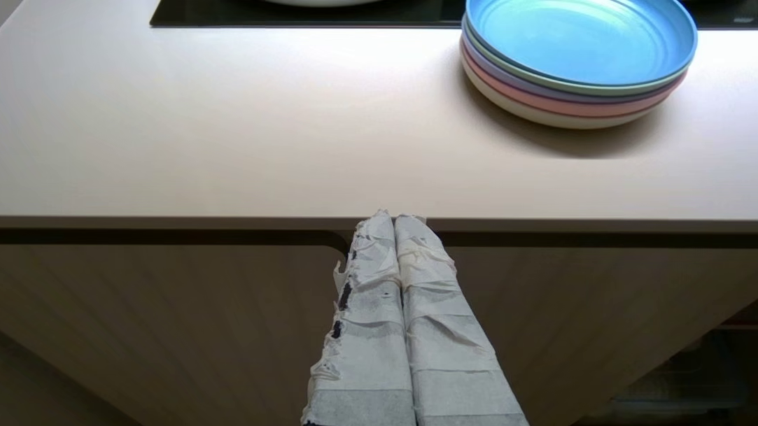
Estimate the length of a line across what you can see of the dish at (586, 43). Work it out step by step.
True span ~ 15.9 cm
Endpoints: (481, 43), (696, 43)
Span in the image = 696 - 481 = 215 px
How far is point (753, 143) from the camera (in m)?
0.344
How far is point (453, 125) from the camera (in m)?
0.357
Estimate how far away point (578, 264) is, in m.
0.347
